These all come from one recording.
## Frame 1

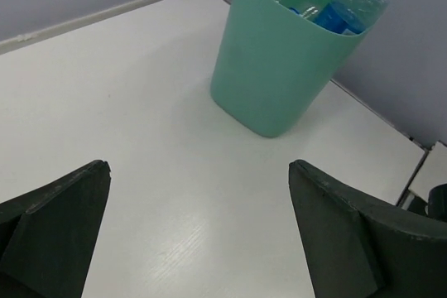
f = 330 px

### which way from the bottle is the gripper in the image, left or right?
left

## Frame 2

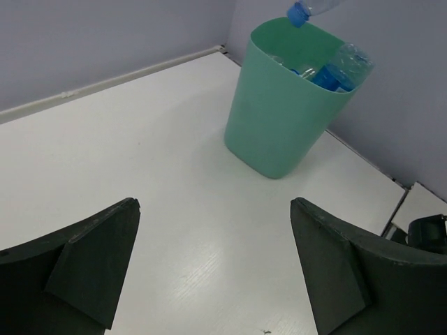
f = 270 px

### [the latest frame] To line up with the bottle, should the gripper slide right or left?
right

